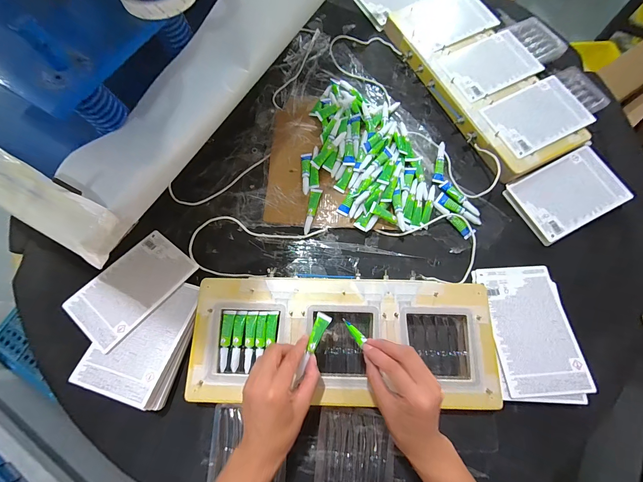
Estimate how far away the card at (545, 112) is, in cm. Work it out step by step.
Endpoints: (496, 136), (576, 97)
Actual span ≈ 15.9 cm
Apparent span = √((576 − 496)² + (136 − 97)²) = 89 px
Focal length ≈ 290 px
Depth = focal length × actual span ÷ apparent span = 290 × 15.9 ÷ 89 = 51.8 cm
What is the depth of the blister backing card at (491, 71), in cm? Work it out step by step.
Endpoints: (449, 85), (527, 49)
Actual span ≈ 16.3 cm
Apparent span = √((527 − 449)² + (85 − 49)²) = 86 px
Depth = focal length × actual span ÷ apparent span = 290 × 16.3 ÷ 86 = 55.0 cm
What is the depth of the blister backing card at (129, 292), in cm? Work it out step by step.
Endpoints: (82, 332), (177, 247)
Actual span ≈ 19.8 cm
Apparent span = √((177 − 82)² + (332 − 247)²) = 127 px
Depth = focal length × actual span ÷ apparent span = 290 × 19.8 ÷ 127 = 45.2 cm
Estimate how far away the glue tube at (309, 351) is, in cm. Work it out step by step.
Endpoints: (328, 315), (292, 387)
Actual span ≈ 10.2 cm
Apparent span = √((328 − 292)² + (387 − 315)²) = 80 px
Depth = focal length × actual span ÷ apparent span = 290 × 10.2 ÷ 80 = 37.0 cm
